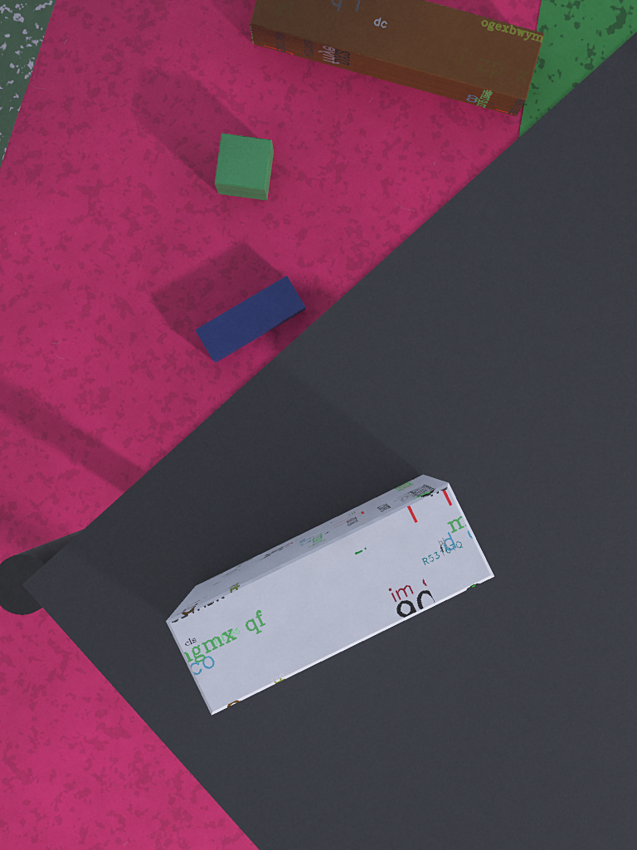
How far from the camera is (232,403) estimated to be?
14.69 inches

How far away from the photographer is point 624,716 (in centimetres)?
37.2

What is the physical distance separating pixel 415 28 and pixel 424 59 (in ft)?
0.069

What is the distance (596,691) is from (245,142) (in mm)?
486

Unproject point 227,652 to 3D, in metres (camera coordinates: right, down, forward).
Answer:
(-0.024, 0.060, 0.298)

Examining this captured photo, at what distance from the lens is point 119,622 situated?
372 mm

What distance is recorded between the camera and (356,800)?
1.219 ft

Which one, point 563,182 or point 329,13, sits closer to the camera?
point 563,182

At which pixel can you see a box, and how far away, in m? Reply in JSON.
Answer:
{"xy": [407, 46], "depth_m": 0.743}

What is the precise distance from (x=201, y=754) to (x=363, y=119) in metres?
0.525

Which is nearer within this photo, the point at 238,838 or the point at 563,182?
the point at 563,182

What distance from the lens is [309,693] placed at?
372 millimetres

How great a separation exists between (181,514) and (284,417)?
0.047 m

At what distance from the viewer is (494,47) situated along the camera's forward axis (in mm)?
743

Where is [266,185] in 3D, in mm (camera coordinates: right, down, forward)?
(-35, -160, 757)

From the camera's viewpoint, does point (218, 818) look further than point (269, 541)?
Yes

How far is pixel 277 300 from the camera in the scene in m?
0.761

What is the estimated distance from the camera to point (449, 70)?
743mm
